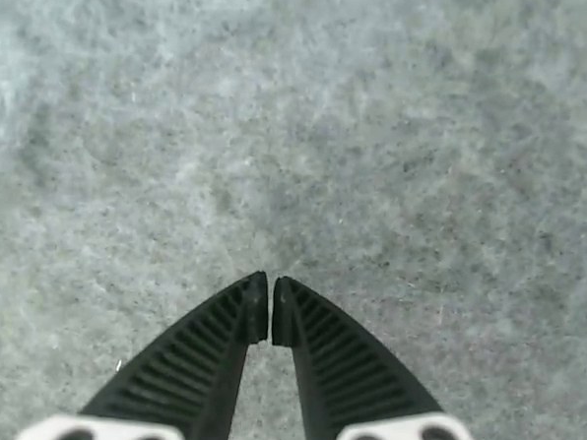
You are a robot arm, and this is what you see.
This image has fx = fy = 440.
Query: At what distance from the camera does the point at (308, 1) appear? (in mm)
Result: 117
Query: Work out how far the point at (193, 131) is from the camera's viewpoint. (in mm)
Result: 124
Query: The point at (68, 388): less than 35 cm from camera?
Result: yes
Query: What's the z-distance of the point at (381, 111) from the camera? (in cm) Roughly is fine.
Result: 12
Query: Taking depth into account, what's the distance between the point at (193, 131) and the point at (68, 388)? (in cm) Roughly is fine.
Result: 9
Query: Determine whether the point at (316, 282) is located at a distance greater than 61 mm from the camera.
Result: yes
